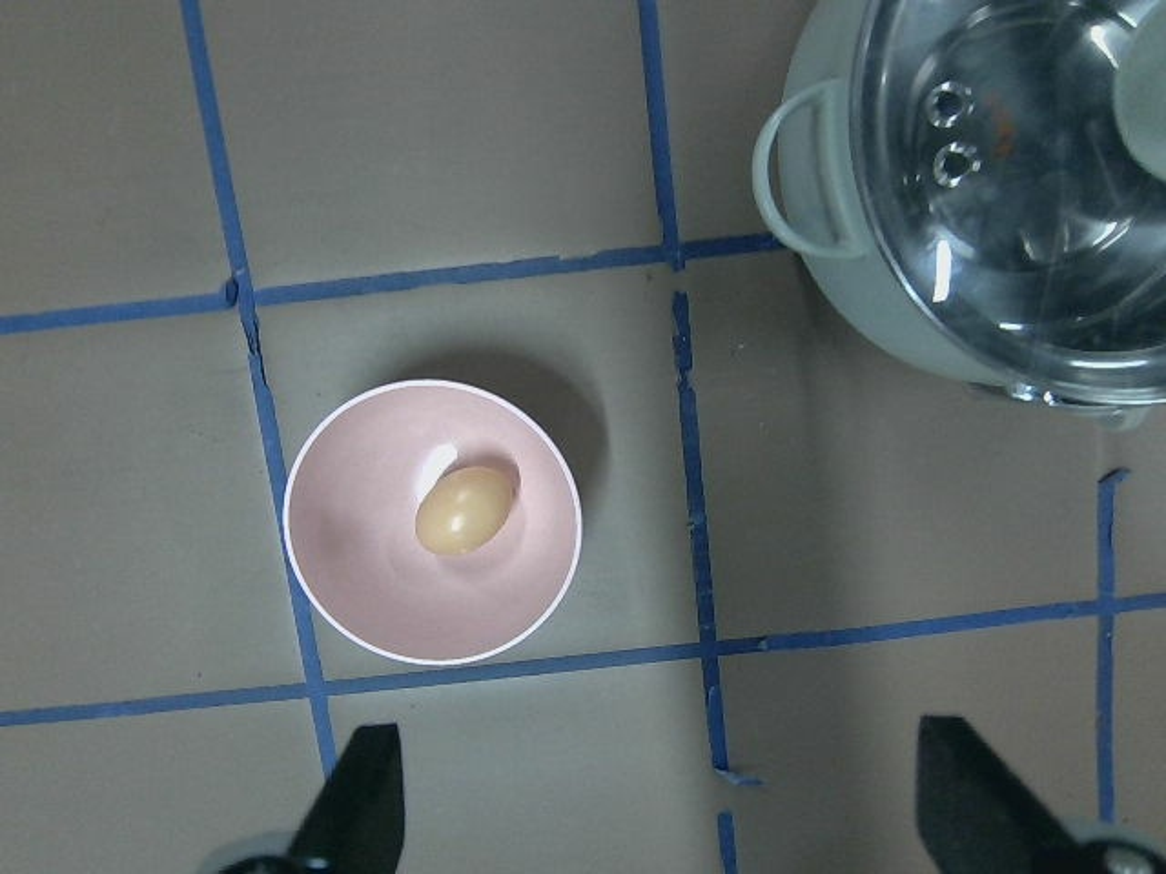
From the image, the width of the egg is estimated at 4.9 cm.
